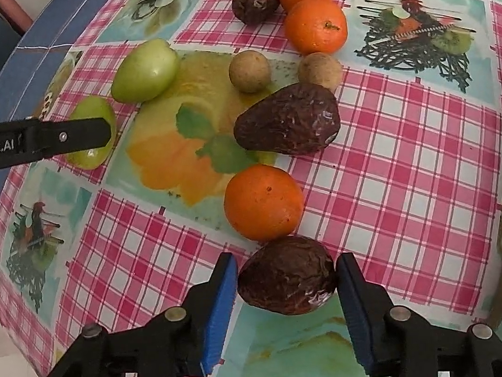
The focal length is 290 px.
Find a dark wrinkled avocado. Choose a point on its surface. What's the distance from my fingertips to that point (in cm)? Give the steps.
Where the fingertips would meet: at (286, 265), depth: about 12.9 cm
Dark wrinkled avocado: at (297, 119), depth: about 12.6 cm
Forward = object depth - fingertip depth = 12.6 - 12.9 = -0.3 cm
Right of the fingertips: about 0.5 cm
Down from the fingertips: about -6.7 cm
Total distance = sqrt(forward^2 + right^2 + down^2) = sqrt((-0.3)^2 + 0.5^2 + (-6.7)^2) = 6.7 cm
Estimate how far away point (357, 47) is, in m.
0.166
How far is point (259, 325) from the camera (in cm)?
12.9
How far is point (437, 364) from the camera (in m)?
0.054
